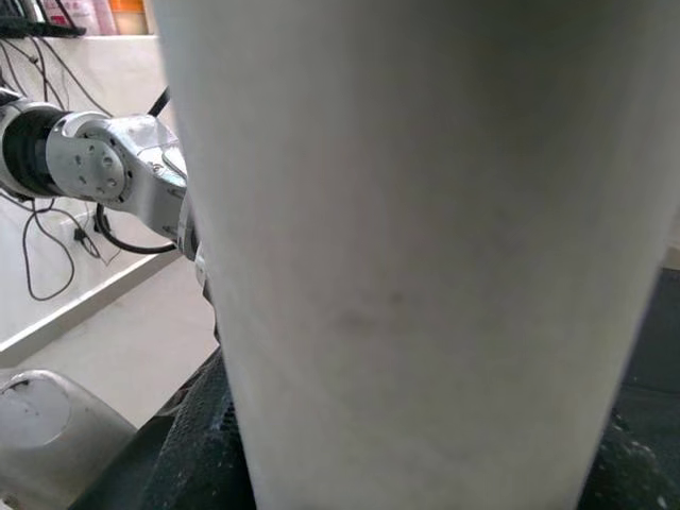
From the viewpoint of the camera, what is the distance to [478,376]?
0.05 meters

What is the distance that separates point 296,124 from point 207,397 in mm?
48

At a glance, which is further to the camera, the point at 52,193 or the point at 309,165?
the point at 52,193

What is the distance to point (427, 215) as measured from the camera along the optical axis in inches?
1.71

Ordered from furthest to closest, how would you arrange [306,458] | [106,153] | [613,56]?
[106,153], [306,458], [613,56]

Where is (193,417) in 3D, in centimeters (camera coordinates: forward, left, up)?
(6.7, 2.3, -2.6)

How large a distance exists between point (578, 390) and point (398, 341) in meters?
0.03

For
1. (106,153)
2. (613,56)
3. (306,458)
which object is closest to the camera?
(613,56)

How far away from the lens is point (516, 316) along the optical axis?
47 mm

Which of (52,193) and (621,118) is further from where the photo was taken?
(52,193)

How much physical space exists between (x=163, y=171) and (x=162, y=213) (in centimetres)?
2.8

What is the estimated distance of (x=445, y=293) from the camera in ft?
0.15

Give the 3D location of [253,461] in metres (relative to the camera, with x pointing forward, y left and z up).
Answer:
(0.064, 0.013, -0.032)

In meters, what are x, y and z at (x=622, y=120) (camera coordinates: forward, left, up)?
(0.041, -0.027, 0.012)

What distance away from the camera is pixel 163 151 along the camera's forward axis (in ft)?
0.97

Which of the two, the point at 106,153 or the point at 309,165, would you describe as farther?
the point at 106,153

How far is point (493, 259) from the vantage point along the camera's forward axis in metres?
0.04

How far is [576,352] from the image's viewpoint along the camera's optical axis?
5.1 cm

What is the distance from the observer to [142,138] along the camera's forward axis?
294 mm

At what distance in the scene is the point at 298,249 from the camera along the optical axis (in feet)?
0.16

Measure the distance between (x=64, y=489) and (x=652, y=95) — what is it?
17.22 inches
